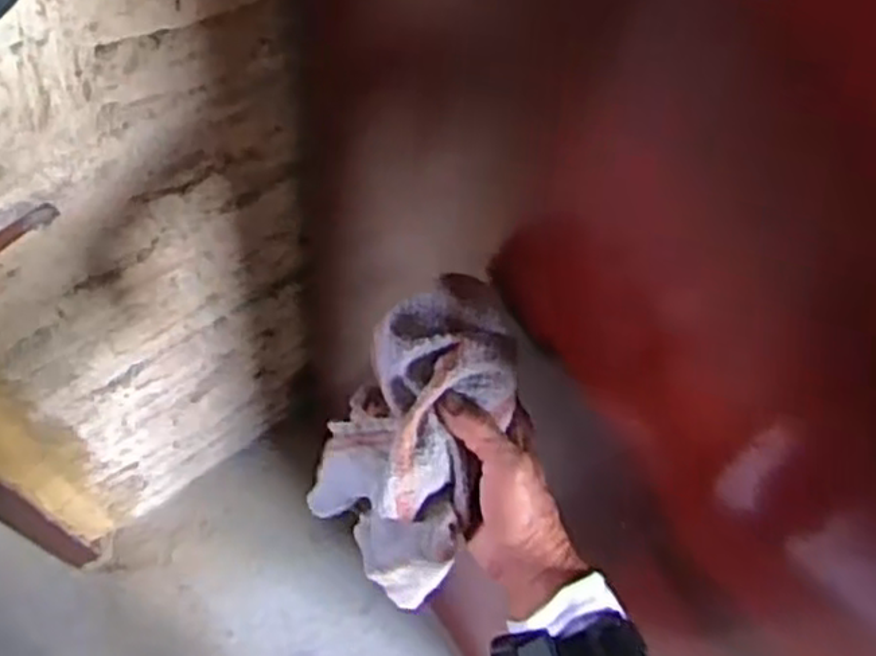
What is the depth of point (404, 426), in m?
0.543
